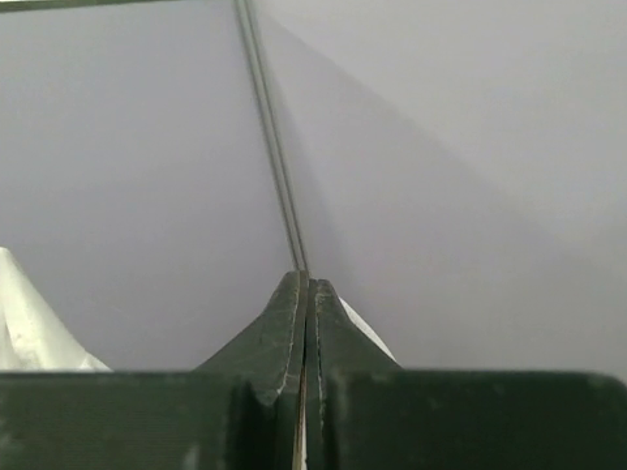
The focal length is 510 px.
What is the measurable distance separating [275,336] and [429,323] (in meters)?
1.026

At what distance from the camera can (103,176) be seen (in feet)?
3.004

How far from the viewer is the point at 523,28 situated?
2.406 feet

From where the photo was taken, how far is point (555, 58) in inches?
28.36

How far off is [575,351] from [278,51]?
0.816 m

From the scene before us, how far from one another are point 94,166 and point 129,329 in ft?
1.031

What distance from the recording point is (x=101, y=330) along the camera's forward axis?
93.8cm

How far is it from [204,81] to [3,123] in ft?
1.269

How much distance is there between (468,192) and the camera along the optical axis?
0.900 m

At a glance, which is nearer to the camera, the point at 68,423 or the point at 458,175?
the point at 68,423

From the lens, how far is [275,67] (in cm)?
109.9

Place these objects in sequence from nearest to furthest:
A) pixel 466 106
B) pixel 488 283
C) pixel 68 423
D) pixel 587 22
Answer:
pixel 68 423
pixel 587 22
pixel 466 106
pixel 488 283

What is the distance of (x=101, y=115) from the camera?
90.1 cm

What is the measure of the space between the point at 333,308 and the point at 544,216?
80.3cm

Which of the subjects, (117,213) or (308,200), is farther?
(308,200)

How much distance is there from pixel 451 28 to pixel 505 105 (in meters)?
0.150

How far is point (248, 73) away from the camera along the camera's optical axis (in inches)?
44.14

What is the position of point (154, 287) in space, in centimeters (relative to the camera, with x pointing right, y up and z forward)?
(-31.3, -10.3, 100.8)

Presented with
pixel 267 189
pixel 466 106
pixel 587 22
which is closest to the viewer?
pixel 587 22

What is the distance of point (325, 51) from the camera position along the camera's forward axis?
0.992m

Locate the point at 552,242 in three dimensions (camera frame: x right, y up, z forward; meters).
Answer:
(0.390, -0.011, 0.829)

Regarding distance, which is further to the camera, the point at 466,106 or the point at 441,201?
the point at 441,201

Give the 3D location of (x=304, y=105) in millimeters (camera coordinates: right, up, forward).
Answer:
(-19, 277, 1085)
